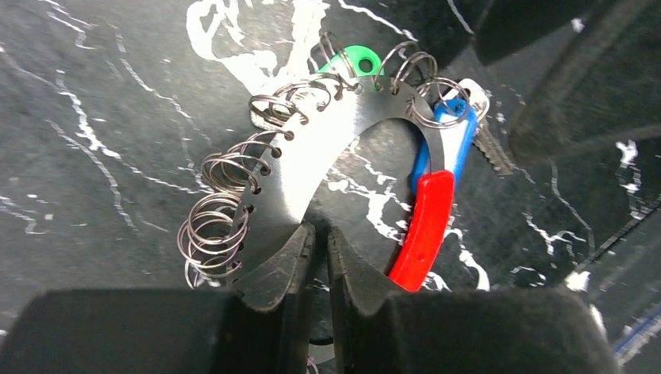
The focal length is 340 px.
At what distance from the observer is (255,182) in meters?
0.13

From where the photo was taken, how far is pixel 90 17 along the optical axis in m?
0.12

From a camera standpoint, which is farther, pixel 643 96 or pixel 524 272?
pixel 524 272

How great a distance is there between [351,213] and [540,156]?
0.08m

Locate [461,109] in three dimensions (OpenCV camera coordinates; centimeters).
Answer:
(5.7, -3.4, 15.1)

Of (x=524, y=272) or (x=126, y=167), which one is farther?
(x=524, y=272)

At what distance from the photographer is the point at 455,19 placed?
0.15 meters

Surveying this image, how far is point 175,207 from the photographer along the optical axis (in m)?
0.14

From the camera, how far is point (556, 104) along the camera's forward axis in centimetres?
7.8

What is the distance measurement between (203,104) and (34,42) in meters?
0.06

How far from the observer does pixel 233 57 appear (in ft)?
0.43

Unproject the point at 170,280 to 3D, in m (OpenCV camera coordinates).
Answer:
(-0.066, 0.039, 0.140)

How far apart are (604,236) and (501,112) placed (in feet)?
0.34

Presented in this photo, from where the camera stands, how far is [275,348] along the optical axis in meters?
0.05

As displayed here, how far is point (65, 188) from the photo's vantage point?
12.4 centimetres

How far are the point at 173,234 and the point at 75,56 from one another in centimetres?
7.2
